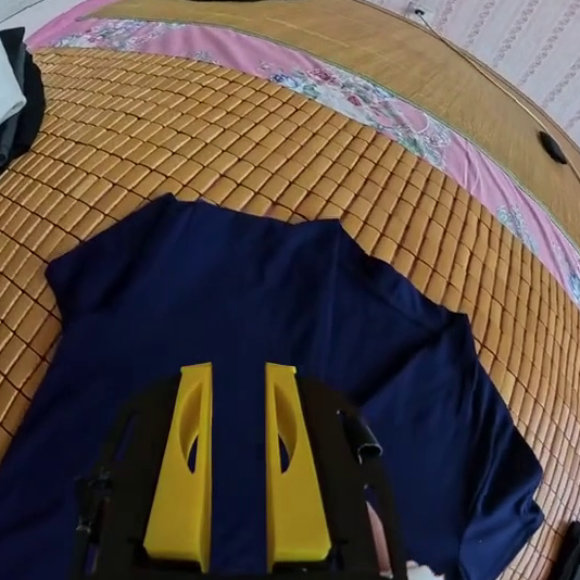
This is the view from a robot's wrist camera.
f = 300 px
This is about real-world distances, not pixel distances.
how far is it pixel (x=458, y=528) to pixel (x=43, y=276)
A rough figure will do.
About 0.49 metres.
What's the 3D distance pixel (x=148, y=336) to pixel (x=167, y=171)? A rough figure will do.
About 0.20 metres.
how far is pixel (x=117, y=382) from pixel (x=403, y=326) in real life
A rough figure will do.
About 0.27 metres.
